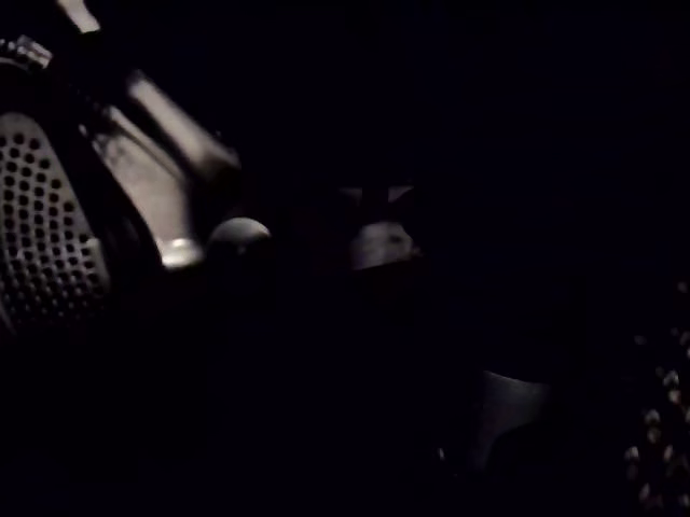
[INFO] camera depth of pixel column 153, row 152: 0.14 m
